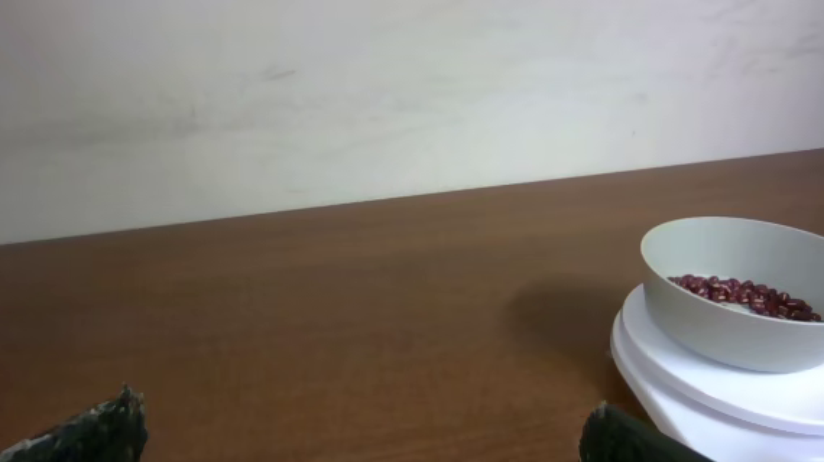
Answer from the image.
| forward TCP travel left to the bowl at column 777, row 254 (m) | 0.211 |
| distance from camera to the scale at column 750, row 417 (m) | 0.250 |
| the scale at column 750, row 417 L/R of the fingertips | right |
| required lateral move for the bowl at column 777, row 254 | right |
